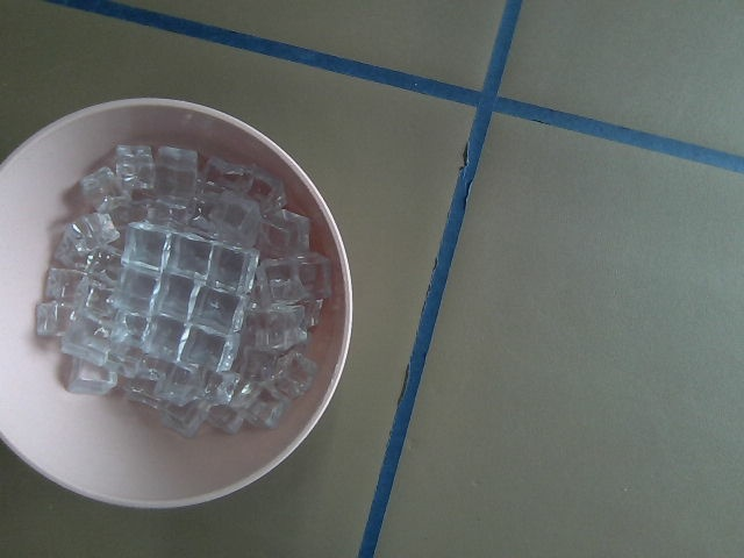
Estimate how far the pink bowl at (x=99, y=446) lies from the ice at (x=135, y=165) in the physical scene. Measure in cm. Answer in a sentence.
The straight-line distance between the ice at (x=135, y=165) and the pink bowl at (x=99, y=446) is 15.9 centimeters.
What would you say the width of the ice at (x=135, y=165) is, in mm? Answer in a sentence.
The estimated width of the ice at (x=135, y=165) is 21 millimeters.
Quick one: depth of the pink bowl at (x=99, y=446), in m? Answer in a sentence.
The pink bowl at (x=99, y=446) sits 0.301 meters from the camera.
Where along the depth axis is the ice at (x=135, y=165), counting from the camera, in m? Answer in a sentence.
From the lens, the ice at (x=135, y=165) is about 0.303 meters away.
